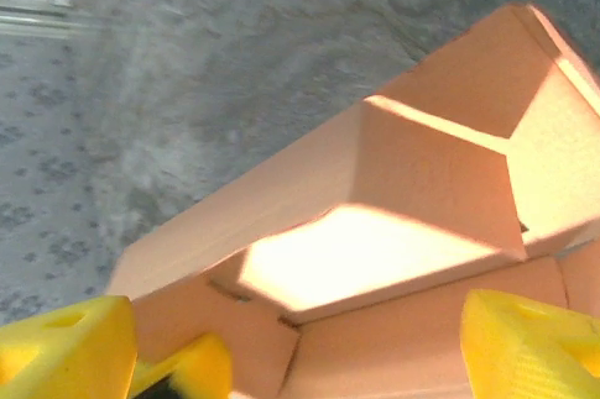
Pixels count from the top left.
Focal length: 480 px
tool tip to the paper box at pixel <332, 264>: 12 centimetres
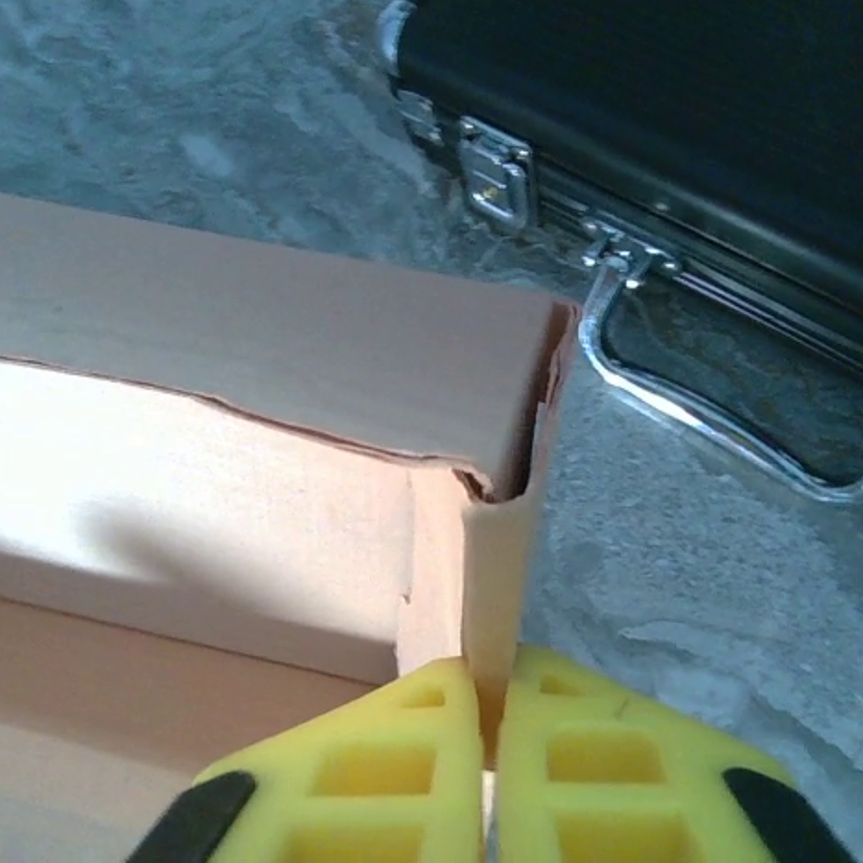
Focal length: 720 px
tool tip to the box at pixel <206, 470>: 6 centimetres
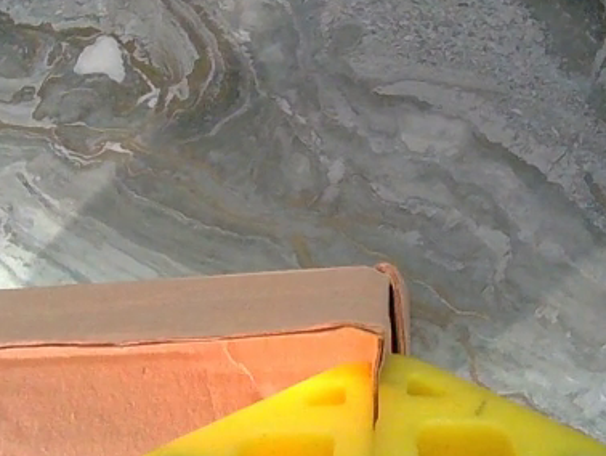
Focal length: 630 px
tool tip to the box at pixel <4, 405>: 6 centimetres
